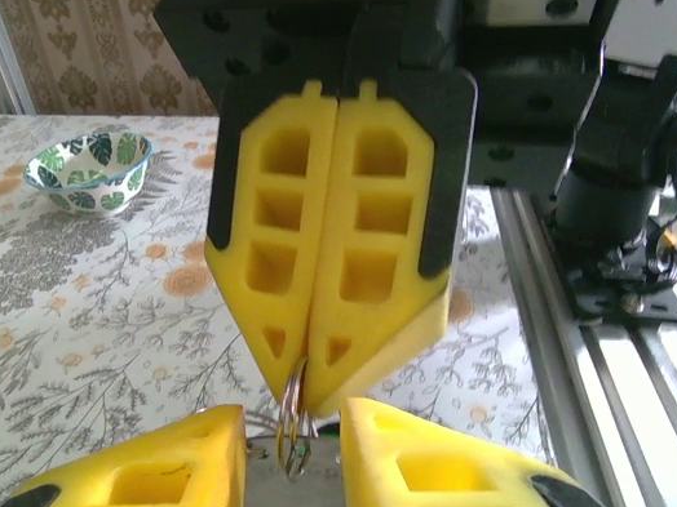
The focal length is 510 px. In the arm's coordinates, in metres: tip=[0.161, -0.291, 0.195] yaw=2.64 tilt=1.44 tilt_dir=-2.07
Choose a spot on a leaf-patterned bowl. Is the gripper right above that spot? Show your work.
Leaf-patterned bowl: at (93, 188)
Going straight down, the gripper lands at: (297, 457)
Offset right in the image ≈ -0.184 m
Offset up in the image ≈ 0.345 m
Image right, in the arm's axes = (cos(yaw), sin(yaw)) = (cos(2.64), sin(2.64)) = (-0.877, 0.481)
Image up, in the arm's axes = (-sin(yaw), cos(yaw)) = (-0.481, -0.877)
Move = offset right × image right + offset up × image up = -0.184 × (-0.877, 0.481) + 0.345 × (-0.481, -0.877) = (-0.005, -0.391) m
New position = tip + move = (0.161, -0.291) + (-0.005, -0.391) = (0.156, -0.682) m
Length of the move = √((-0.005)² + (-0.391)²) = 0.391 m
Lined up (within 0.02 m)? 0.391 ≥ 0.02, so no
